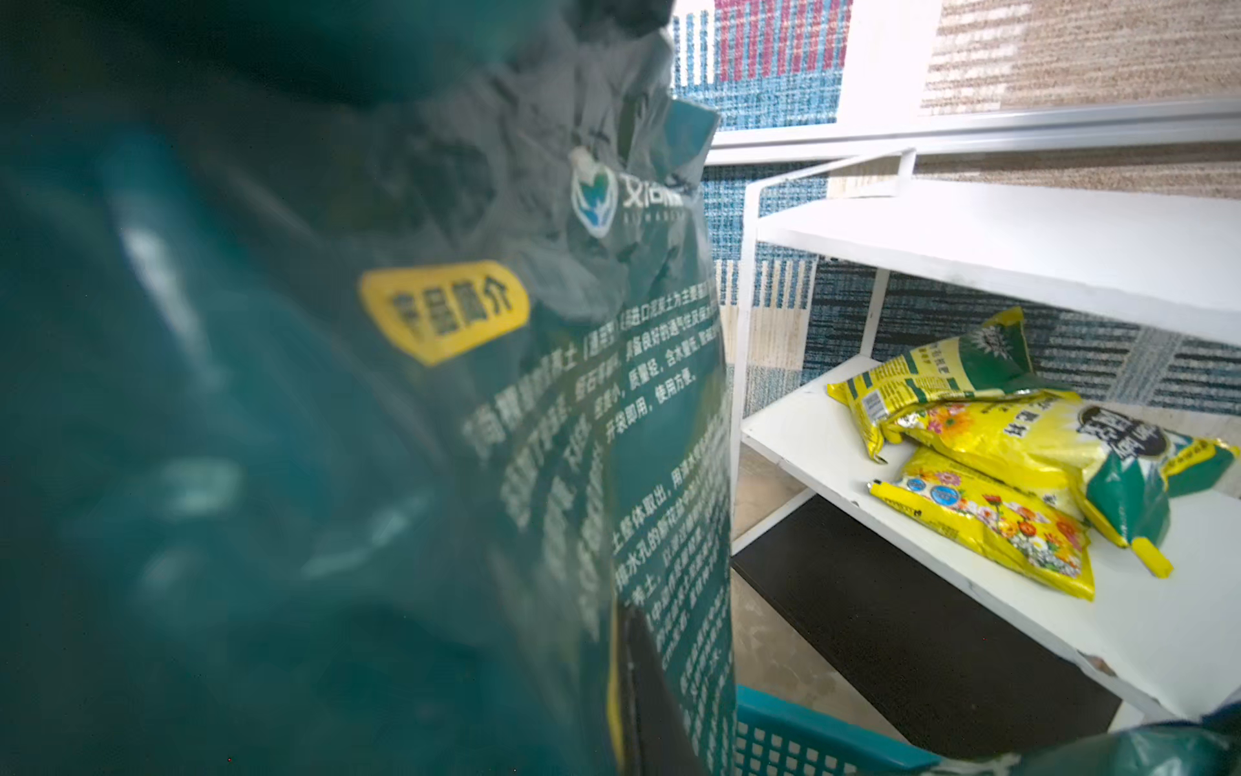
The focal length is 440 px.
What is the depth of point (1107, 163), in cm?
41.4
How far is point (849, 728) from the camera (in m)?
0.273
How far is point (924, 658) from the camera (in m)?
0.390
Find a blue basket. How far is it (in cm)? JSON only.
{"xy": [790, 742], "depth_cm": 28.0}
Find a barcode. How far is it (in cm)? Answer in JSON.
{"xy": [872, 402], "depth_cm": 36.3}
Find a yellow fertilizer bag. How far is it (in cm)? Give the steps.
Position in the image: (997, 521)
Endpoints: (976, 552), (1008, 486)
Apparent span = sqrt((1008 - 976)^2 + (552 - 486)^2) = 73 px
Physical span ≈ 4.6 cm
Depth = focal length * physical span / apparent span = 440 * 4.6 / 73 = 27.7 cm
